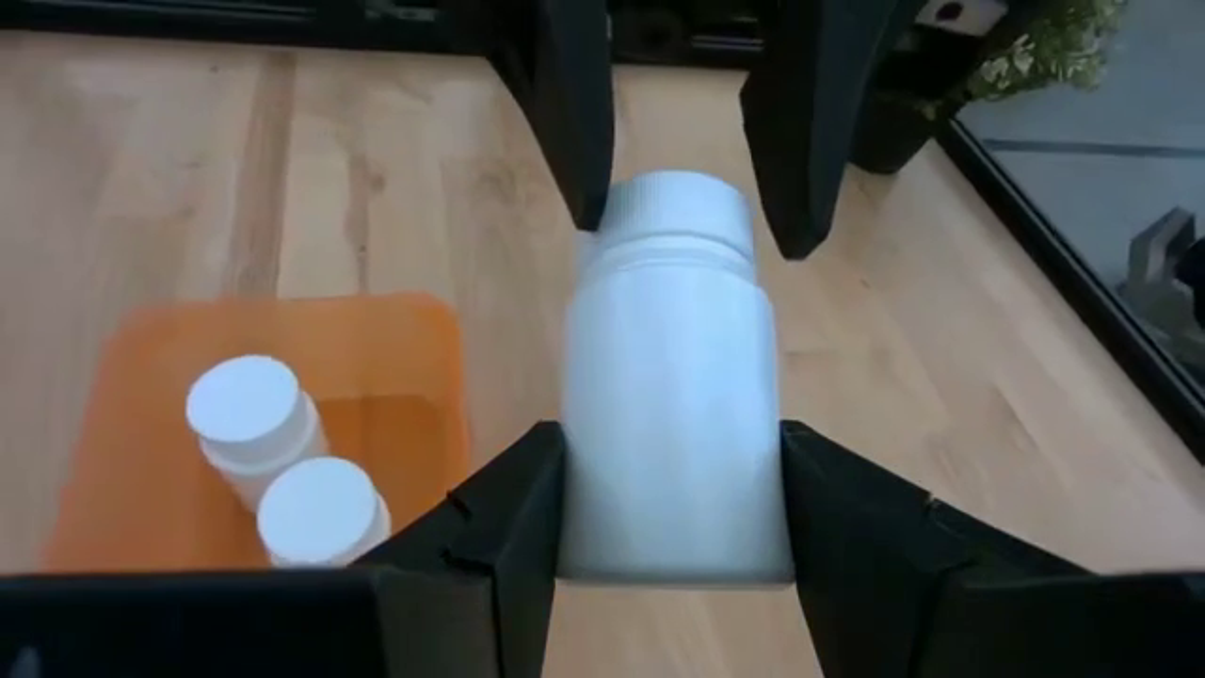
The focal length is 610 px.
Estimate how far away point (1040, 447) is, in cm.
38.5
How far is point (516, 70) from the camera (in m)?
0.150
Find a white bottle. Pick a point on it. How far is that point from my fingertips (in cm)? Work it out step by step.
Where the fingertips would meet: at (668, 447), depth ≈ 10.9 cm
White bottle: at (674, 515), depth ≈ 9.4 cm
Ahead = object depth - fingertip depth = 9.4 - 10.9 = -1.5 cm
Right of the fingertips ≈ 0.0 cm
Down from the fingertips ≈ 0.8 cm
Total distance = sqrt(ahead^2 + right^2 + down^2) = sqrt((-1.5)^2 + 0.0^2 + 0.8^2) = 1.7 cm
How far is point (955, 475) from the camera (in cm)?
35.9
